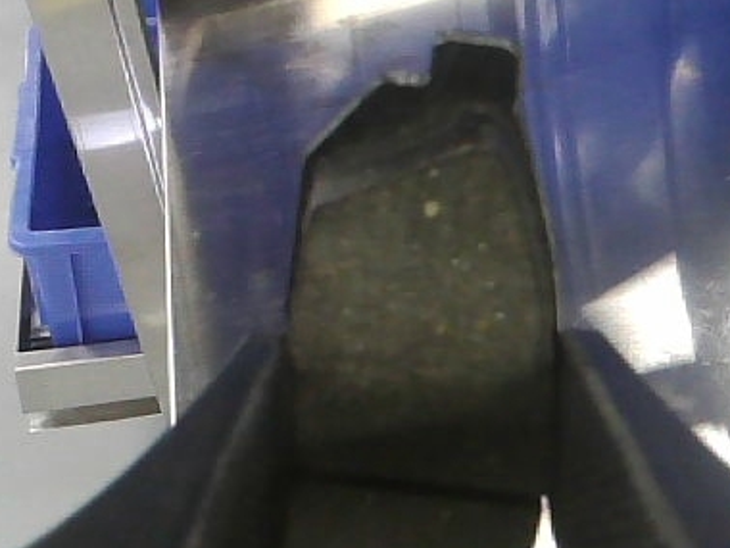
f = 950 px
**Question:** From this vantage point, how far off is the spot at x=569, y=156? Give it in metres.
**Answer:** 0.478 metres

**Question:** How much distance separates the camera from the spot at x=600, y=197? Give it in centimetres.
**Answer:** 45.7 centimetres

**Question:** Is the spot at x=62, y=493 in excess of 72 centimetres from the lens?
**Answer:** yes

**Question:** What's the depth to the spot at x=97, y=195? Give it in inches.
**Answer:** 28.0 inches

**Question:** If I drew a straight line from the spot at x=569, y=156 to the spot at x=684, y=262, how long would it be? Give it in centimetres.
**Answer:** 8.5 centimetres

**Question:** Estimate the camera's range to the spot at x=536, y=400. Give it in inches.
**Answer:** 4.5 inches

